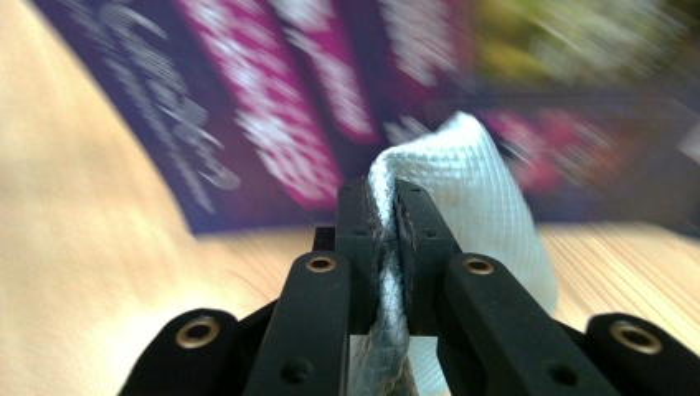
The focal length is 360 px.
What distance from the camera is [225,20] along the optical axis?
114mm

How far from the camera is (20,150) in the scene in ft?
0.752

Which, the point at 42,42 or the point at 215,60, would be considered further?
the point at 42,42

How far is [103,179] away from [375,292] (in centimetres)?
21.5

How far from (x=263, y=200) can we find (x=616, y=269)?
0.659 feet

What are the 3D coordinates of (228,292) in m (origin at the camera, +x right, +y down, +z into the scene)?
(-0.064, 0.050, 0.192)

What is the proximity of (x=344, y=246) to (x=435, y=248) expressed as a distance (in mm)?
19

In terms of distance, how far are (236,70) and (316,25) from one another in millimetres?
33

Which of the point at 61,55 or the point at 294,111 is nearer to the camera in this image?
the point at 294,111

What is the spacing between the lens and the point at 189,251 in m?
0.202

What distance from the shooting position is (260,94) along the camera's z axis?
0.433 ft

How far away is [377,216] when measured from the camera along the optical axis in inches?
3.69

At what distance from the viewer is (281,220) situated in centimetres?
18.0

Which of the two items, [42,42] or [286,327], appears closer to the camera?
[286,327]

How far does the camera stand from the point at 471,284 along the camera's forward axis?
64 mm

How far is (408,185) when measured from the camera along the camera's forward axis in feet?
0.332

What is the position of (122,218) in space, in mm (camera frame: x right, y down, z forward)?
(-133, 12, 210)
